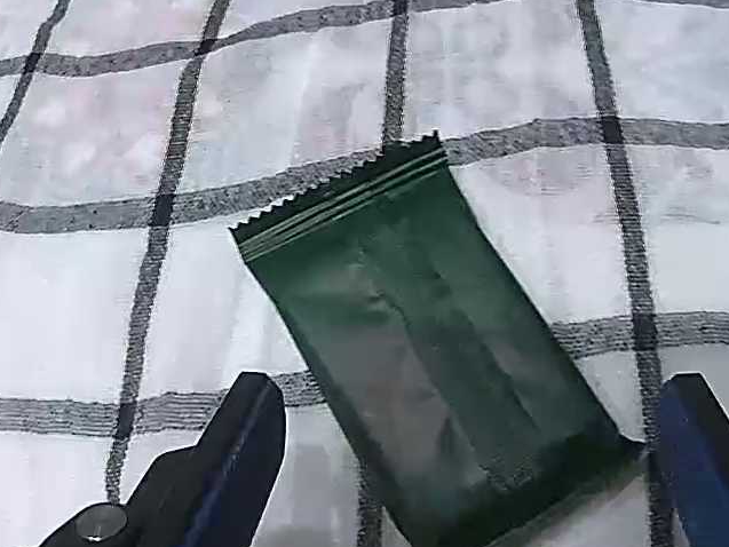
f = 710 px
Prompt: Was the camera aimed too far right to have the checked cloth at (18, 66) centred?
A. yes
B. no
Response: A. yes

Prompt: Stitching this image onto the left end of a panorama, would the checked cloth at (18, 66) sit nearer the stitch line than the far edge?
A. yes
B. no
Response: B. no

